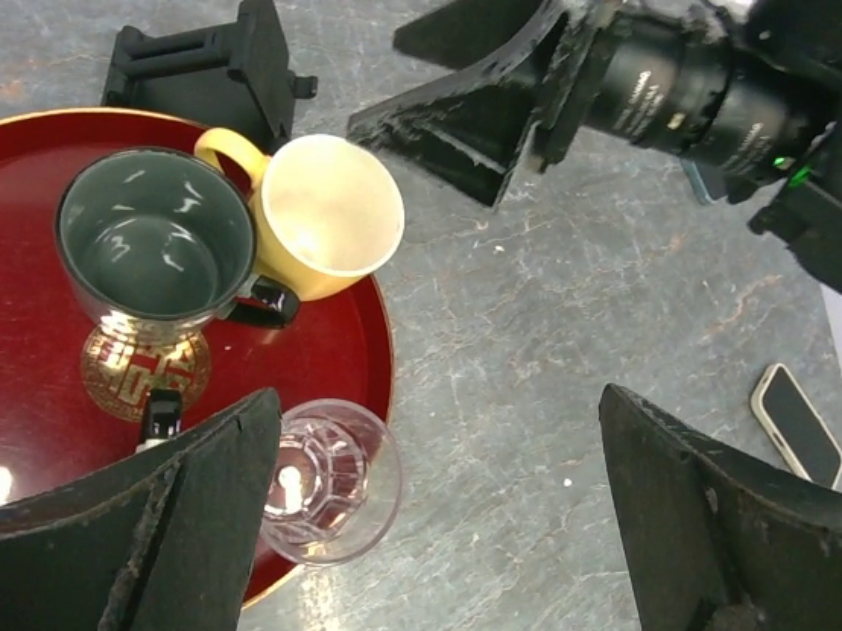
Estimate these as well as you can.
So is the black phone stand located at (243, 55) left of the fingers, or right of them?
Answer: left
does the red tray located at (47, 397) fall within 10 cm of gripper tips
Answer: no
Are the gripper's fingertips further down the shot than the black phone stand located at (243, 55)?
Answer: yes
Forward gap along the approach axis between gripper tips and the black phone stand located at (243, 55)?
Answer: 23.7 cm
